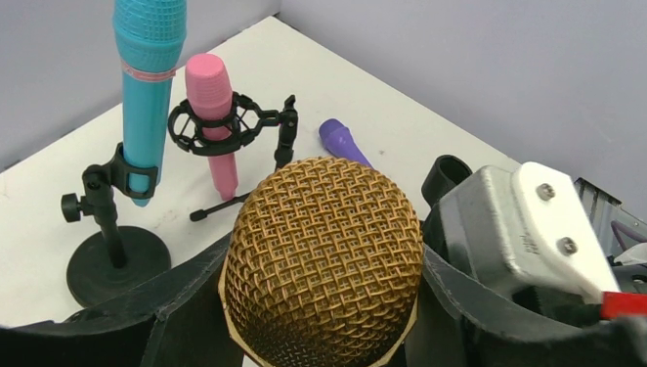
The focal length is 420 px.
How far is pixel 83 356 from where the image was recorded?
0.052 metres

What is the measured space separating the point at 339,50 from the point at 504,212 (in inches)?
34.96

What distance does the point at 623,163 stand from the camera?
2.512 ft

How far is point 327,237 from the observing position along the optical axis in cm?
9.5

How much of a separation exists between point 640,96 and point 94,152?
34.43 inches

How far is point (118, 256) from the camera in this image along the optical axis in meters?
0.499

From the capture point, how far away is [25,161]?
591 mm

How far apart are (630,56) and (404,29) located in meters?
0.396

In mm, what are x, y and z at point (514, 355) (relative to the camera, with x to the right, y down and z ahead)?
(22, 20, 48)

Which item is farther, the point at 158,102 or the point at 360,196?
the point at 158,102

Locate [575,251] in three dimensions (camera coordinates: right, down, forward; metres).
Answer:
(0.075, 0.020, 0.121)

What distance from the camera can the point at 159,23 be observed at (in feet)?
0.879

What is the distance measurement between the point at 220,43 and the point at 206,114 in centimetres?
46.7

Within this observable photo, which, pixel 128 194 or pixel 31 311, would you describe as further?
pixel 31 311

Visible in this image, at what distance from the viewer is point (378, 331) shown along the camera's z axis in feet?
0.308

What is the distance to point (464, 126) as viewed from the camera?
901 millimetres

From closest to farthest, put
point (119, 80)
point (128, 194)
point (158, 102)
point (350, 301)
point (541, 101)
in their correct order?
1. point (350, 301)
2. point (158, 102)
3. point (128, 194)
4. point (119, 80)
5. point (541, 101)

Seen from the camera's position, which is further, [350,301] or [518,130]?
[518,130]

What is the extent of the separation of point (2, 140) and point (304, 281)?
636 millimetres

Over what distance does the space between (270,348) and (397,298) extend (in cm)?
3.1

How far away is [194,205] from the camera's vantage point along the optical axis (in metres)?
0.610

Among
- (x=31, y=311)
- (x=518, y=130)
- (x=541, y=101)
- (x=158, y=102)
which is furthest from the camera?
(x=518, y=130)

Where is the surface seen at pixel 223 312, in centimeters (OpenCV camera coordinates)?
(-2.5, 3.3, 10.8)
